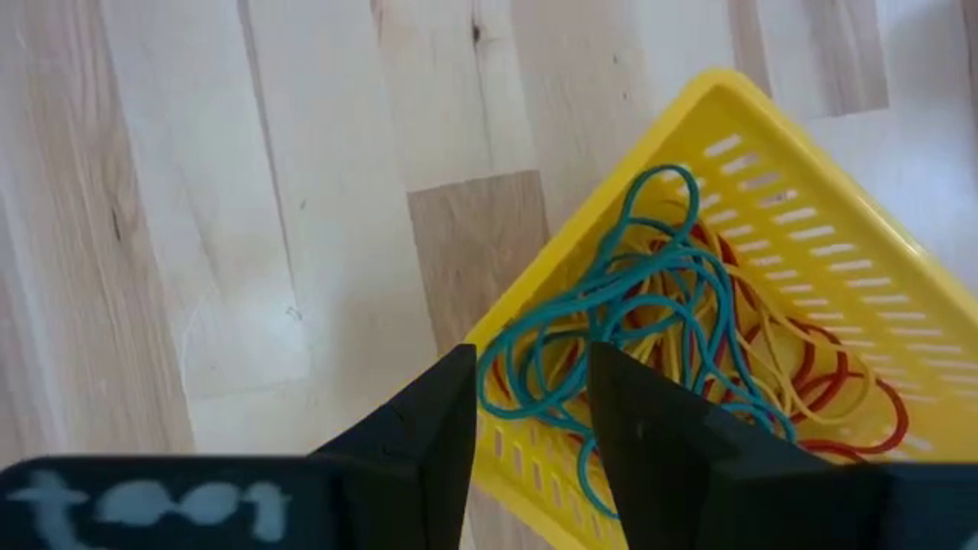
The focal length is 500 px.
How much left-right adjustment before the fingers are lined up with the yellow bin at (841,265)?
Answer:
Taken left-right from the claw, the yellow bin is located 8.8 centimeters to the right.
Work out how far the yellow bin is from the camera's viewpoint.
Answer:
From where the picture was taken, the yellow bin is about 13.8 centimeters away.
